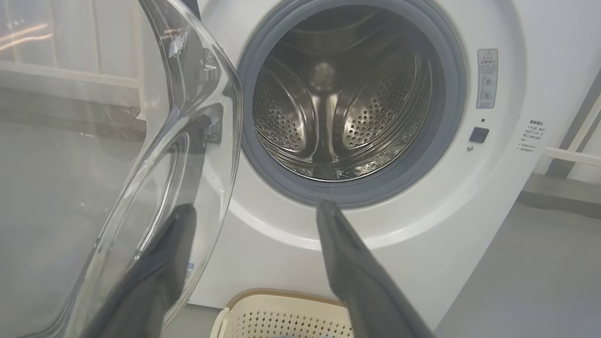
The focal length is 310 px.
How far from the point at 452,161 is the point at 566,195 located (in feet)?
4.105

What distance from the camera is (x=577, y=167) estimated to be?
5.092ft

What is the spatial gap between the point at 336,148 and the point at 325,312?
28.9cm

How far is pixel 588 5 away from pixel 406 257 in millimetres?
417

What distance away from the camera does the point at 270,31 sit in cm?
38.8

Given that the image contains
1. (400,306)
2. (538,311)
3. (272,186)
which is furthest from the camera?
(538,311)

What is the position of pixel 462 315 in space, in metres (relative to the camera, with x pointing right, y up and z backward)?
(0.370, -0.336, -0.772)

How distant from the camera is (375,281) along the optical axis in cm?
8.8

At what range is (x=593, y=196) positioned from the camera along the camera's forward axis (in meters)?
1.452

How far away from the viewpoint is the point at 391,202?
20.77 inches

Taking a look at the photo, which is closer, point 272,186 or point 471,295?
point 272,186

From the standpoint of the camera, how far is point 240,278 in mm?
571

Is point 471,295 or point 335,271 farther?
point 471,295

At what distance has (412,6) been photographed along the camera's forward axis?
385 mm

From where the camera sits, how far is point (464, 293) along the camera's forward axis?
2.734 feet

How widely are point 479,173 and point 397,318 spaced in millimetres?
482

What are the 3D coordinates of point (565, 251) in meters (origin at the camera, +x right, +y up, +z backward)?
(0.875, -0.274, -1.126)

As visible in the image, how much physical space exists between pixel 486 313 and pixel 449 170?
1.636ft

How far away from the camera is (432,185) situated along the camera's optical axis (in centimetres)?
51.2

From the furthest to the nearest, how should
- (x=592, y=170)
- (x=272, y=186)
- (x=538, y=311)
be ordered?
(x=592, y=170) > (x=538, y=311) > (x=272, y=186)

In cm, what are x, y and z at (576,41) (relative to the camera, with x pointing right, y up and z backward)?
(33.6, 15.6, -40.2)

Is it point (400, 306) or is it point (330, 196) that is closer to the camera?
point (400, 306)

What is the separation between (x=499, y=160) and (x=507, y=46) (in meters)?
0.157
